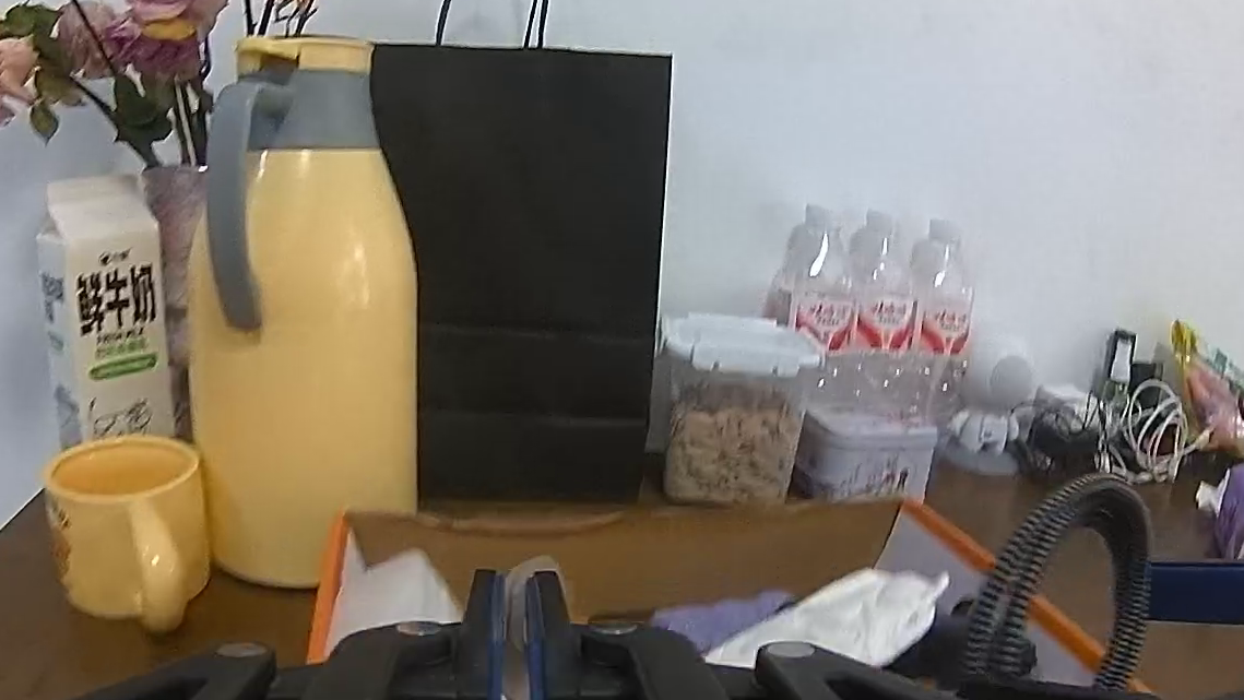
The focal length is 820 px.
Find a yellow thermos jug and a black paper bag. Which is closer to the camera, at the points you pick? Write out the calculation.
Yellow thermos jug: pixel (304, 359), depth ≈ 43.1 cm
Black paper bag: pixel (533, 272), depth ≈ 57.2 cm
Compare the depths: 43.1 < 57.2
Closer: yellow thermos jug
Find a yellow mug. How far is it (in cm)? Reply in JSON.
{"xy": [129, 523], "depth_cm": 39.1}
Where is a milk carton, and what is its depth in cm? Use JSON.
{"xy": [107, 316], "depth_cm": 49.6}
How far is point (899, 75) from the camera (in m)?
0.646
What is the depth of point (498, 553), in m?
0.423
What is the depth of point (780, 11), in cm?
62.8
